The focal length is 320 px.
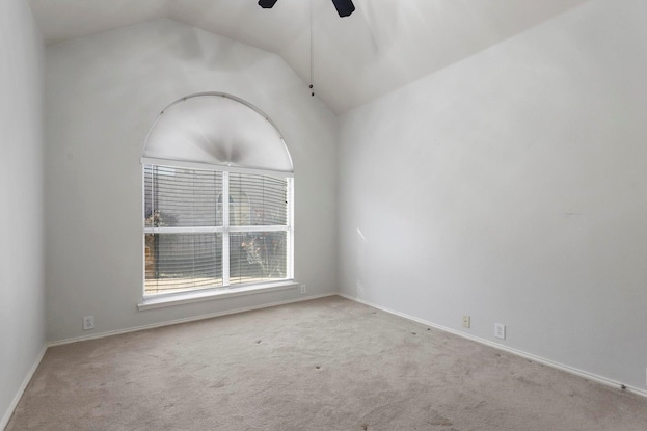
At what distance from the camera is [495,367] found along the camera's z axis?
2.54 meters

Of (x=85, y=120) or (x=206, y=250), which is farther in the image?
(x=206, y=250)

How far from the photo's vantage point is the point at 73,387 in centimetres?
219

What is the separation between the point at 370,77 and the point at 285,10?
1187 mm

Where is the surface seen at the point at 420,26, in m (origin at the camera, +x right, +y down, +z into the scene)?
(0.90, -1.77, 3.05)

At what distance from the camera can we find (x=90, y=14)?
2749mm

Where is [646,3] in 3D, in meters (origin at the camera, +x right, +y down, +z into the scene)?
(2.08, -1.37, 2.11)

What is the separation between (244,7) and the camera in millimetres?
3344

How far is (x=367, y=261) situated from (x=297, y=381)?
7.32 ft

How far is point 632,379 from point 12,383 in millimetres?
3976

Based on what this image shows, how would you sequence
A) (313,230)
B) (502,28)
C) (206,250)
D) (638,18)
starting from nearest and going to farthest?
(638,18) < (502,28) < (206,250) < (313,230)

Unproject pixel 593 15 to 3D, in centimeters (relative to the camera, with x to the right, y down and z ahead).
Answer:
(192, -143, 232)

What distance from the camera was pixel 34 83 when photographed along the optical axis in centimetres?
255

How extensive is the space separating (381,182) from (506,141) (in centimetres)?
154

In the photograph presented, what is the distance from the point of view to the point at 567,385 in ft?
7.42

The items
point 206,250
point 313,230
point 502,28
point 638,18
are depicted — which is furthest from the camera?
point 313,230

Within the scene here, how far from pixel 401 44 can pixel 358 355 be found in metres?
3.03

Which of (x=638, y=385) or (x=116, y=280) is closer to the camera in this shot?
(x=638, y=385)

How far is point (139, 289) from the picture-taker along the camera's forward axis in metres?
3.33

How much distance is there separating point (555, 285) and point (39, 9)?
4.52m

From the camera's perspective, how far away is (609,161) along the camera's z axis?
229cm

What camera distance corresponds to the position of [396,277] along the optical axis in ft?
12.8

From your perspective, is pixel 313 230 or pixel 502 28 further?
pixel 313 230
